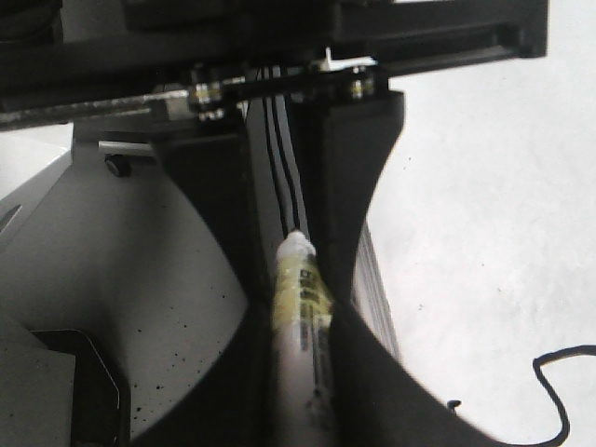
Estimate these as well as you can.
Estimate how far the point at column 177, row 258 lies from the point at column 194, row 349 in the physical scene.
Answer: My estimate is 25.0 centimeters.
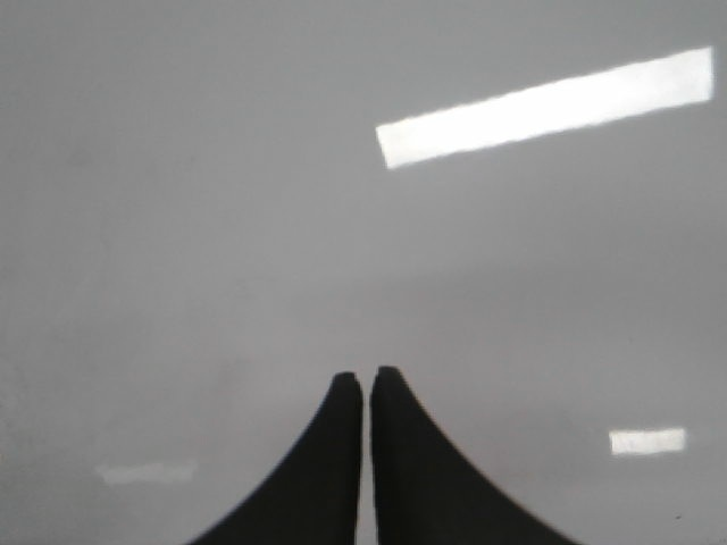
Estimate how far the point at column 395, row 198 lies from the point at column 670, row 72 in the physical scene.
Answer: My estimate is 14.0 centimeters.
